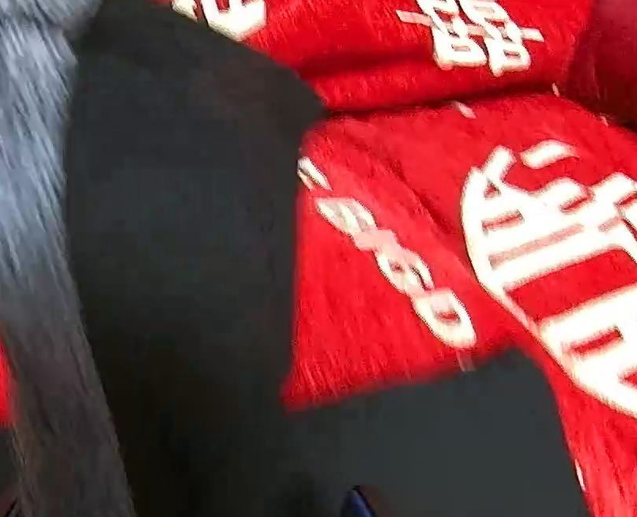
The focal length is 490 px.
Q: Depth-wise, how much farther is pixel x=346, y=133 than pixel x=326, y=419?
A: roughly 25.6 cm
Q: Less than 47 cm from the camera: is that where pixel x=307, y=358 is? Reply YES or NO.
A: YES
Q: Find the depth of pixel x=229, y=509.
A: roughly 14.3 cm
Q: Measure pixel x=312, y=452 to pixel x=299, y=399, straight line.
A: roughly 2.2 cm
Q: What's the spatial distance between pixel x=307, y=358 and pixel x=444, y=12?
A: roughly 38.4 cm
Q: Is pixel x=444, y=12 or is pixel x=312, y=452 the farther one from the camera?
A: pixel x=444, y=12
